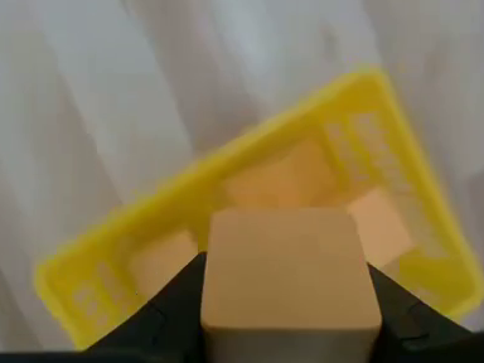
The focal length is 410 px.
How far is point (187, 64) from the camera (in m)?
0.20
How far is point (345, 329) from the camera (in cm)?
6.6
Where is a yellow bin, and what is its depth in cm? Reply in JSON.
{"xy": [98, 286], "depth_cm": 15.9}
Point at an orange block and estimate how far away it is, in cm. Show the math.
Pixel: (288, 301)
Edge pixels: (200, 313), (379, 308)
Span in the image = √((379 - 200)² + (313 - 308)²) = 179 px
True span ≈ 3.1 cm
Distance from the camera = focal length · true span / span in the image = 410 · 3.1 / 179 = 7.1 cm
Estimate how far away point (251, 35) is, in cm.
20.4
